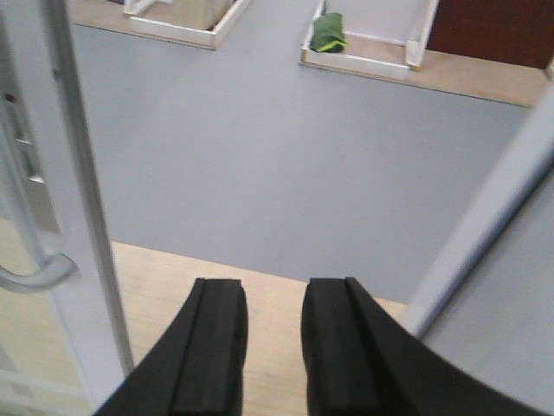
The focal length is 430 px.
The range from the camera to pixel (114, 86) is 215 cm.
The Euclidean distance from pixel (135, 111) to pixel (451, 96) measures 172 cm.
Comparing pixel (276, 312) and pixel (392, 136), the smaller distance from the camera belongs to pixel (276, 312).
